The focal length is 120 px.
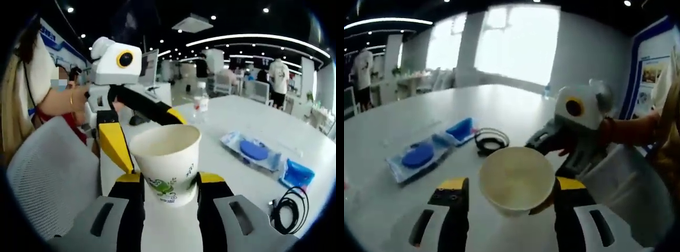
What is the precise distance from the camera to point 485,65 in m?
2.457

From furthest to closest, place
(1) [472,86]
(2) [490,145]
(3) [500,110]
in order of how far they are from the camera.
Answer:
1. (1) [472,86]
2. (3) [500,110]
3. (2) [490,145]

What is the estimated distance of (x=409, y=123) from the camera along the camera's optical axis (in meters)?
0.411

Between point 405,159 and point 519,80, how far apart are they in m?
2.308

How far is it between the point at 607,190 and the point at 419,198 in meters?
0.423

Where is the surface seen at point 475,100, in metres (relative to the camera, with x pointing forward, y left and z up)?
(0.888, 0.275, 0.193)

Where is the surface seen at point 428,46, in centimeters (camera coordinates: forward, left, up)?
(293.0, 291.6, 280.2)

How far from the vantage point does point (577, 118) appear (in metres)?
0.148

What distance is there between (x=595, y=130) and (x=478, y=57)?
2.927 metres

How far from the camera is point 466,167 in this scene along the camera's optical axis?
29.5 centimetres

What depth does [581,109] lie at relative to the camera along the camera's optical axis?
0.454 feet

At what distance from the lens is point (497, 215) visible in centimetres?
19.4

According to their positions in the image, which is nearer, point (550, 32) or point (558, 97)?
point (558, 97)

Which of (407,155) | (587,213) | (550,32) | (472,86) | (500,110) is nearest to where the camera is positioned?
(587,213)

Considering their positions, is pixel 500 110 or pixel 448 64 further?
pixel 448 64

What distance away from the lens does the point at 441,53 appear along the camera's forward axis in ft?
9.242

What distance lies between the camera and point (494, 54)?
2297 millimetres

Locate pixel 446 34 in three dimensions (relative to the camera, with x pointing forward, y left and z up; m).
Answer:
(2.551, 1.914, 2.738)

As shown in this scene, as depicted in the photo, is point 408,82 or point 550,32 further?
point 408,82

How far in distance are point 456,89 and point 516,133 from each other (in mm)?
1012

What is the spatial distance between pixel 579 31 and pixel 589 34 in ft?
0.663

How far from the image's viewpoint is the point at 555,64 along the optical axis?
6.271ft

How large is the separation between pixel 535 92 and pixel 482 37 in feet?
5.865
